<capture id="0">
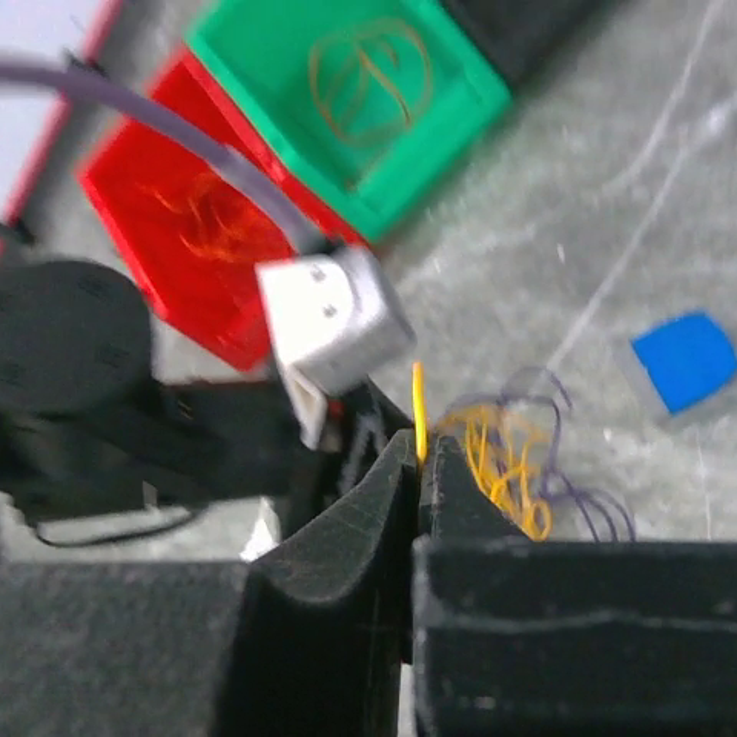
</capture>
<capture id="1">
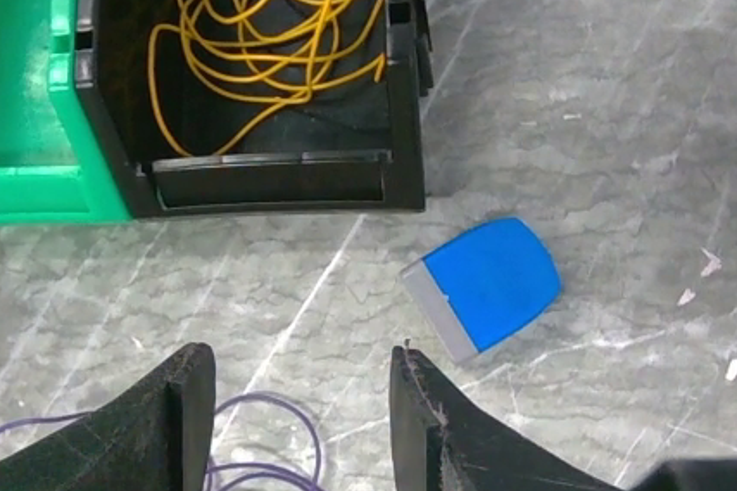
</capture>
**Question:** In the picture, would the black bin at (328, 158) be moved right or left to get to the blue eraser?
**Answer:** right

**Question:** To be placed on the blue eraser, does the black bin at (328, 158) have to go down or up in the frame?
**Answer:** down

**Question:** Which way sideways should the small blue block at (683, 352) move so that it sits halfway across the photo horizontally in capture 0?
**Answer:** left

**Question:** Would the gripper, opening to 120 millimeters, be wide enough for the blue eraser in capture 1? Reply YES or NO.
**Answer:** YES

